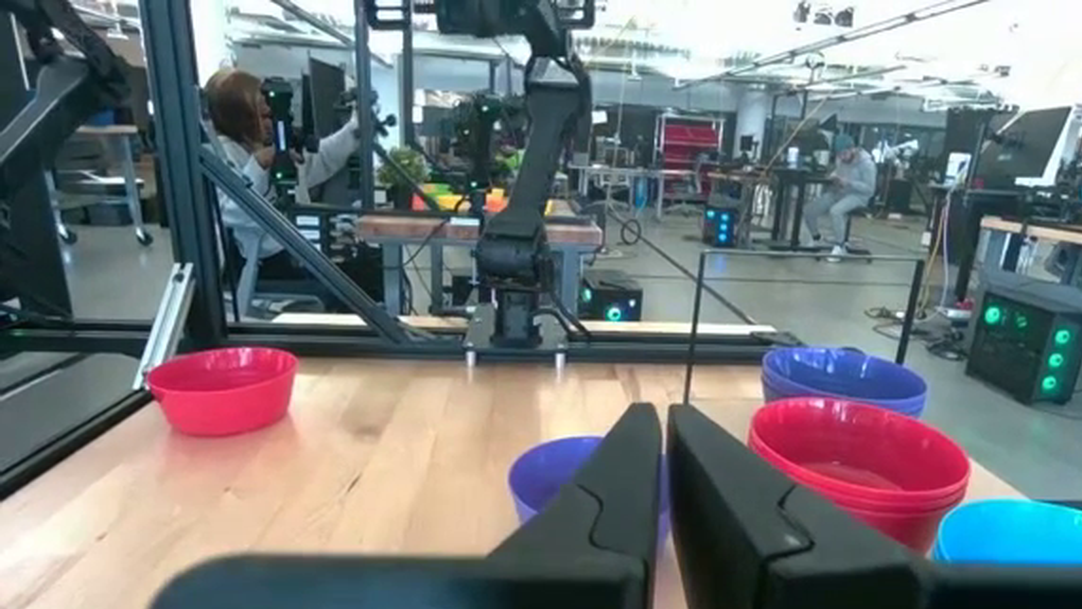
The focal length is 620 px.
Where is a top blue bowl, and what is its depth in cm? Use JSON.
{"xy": [846, 375], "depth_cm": 52.4}
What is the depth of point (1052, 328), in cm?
292.7
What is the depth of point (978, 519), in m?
0.31
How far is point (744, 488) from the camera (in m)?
0.07
